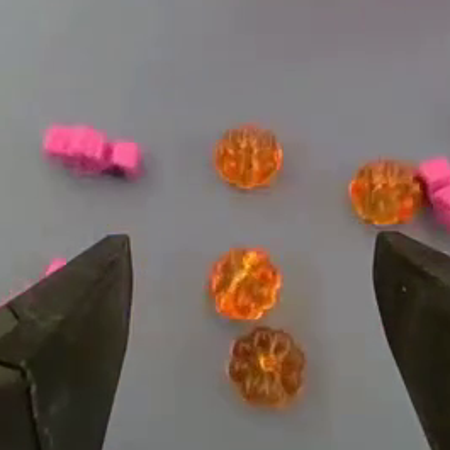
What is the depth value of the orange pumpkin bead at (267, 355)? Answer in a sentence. From the viewpoint of this photo, the orange pumpkin bead at (267, 355) is 172 millimetres away.
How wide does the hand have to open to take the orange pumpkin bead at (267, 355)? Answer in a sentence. To fit around the orange pumpkin bead at (267, 355), the fingers should spread 22 millimetres.
